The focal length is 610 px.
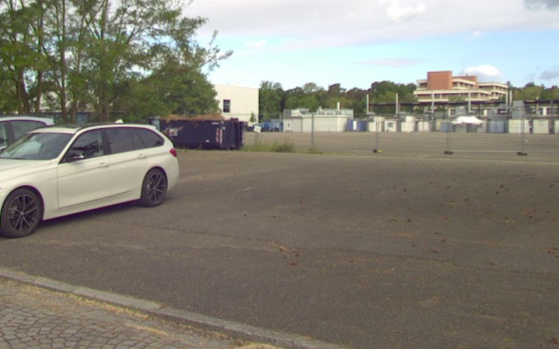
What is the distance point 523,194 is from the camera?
11956 millimetres

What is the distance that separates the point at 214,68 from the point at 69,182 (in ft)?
41.6

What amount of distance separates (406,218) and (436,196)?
2342 mm

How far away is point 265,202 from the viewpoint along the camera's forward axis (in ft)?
36.0

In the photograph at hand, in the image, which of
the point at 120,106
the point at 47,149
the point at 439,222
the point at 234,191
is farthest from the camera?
the point at 120,106

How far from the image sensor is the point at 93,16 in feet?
67.6

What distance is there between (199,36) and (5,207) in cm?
1579

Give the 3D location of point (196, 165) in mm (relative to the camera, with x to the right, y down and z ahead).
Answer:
(-2479, -237, 18069)

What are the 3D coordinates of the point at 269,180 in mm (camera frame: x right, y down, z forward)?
(-261, 127, 14148)

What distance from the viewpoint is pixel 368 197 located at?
1139cm

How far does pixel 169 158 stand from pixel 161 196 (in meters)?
0.68

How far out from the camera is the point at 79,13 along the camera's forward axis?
2489 cm

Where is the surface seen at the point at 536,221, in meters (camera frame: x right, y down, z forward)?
(3.52, 0.60, 9.24)

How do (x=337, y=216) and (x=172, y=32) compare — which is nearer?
(x=337, y=216)

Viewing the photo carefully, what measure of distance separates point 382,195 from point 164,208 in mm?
4062

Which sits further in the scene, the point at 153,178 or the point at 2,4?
the point at 2,4

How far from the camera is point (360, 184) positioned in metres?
13.4

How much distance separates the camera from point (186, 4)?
24966mm

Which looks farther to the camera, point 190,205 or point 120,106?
point 120,106

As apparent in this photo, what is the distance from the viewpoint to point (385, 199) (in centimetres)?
1135

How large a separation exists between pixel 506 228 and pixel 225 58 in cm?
1597

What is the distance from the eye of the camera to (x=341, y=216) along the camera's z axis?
9583 millimetres

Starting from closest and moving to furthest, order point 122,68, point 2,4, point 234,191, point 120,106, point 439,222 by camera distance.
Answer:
1. point 439,222
2. point 234,191
3. point 2,4
4. point 122,68
5. point 120,106
